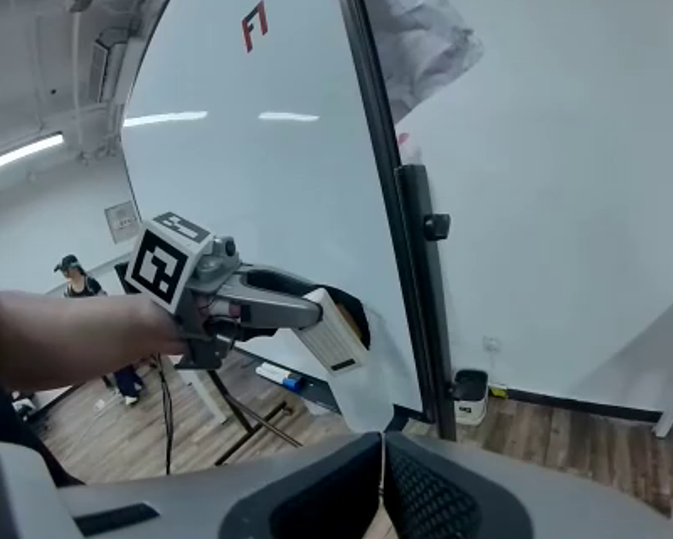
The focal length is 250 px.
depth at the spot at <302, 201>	322 millimeters
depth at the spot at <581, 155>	629 millimeters
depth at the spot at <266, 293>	251 millimeters
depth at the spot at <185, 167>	526 millimeters
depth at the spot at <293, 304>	246 millimeters
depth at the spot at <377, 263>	277 millimeters
